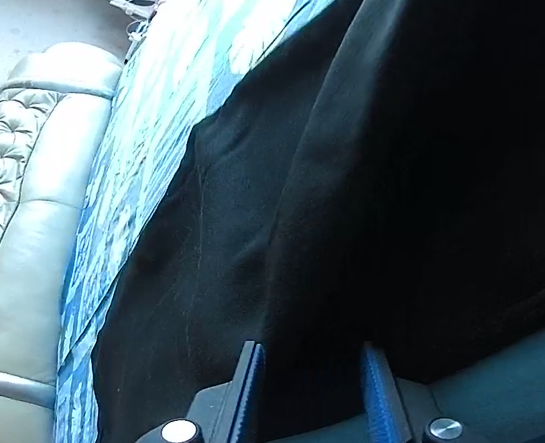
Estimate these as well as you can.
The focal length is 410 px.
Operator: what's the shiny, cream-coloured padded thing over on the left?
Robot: it looks like a padded headboard or the upholstered edge of a bed.
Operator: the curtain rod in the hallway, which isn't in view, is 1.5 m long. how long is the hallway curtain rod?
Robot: the hallway curtain rod is 1.5 m long.
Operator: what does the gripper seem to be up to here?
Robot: it seems to be handling a piece of dark clothing or fabric laid out on a bed, maybe to fold it.
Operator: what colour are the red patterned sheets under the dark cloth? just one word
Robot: blue
Operator: Let me check the distance from the point at (147, 84) to the black fleece pants near (511, 122). Measure in mm. Answer in JSON.
Robot: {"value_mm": 1009}
